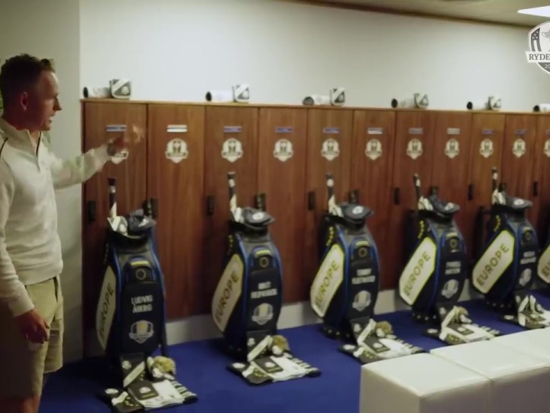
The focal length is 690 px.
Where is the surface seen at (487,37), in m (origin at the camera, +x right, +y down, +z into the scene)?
(1.87, -1.48, 6.18)

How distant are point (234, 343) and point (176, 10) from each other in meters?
2.18

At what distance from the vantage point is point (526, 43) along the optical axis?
6454mm

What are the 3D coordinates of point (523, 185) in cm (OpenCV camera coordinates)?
(221, -19, 628)

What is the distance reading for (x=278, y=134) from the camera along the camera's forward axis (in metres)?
4.77

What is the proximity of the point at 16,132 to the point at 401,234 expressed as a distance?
3.79m

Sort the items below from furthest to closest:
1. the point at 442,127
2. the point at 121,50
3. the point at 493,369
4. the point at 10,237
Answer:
the point at 442,127 > the point at 121,50 > the point at 493,369 > the point at 10,237

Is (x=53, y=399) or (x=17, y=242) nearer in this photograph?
(x=17, y=242)

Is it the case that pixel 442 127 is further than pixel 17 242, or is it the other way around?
pixel 442 127

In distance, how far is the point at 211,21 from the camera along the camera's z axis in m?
4.65

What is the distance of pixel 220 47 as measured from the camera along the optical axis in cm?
472

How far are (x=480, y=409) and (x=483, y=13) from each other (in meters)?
3.93

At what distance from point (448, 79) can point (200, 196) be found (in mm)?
2644

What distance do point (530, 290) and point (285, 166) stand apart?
9.90ft

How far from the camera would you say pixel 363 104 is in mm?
5455

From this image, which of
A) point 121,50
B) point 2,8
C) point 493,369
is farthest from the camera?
point 121,50

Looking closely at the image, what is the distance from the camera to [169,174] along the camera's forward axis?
4369mm

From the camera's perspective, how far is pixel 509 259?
18.3 feet

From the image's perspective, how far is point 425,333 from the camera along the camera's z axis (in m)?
5.08

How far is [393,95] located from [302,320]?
1.95 meters

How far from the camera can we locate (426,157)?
5569mm

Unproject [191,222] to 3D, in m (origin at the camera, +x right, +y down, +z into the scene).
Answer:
(-0.55, 0.10, 4.51)

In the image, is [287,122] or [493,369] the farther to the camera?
[287,122]
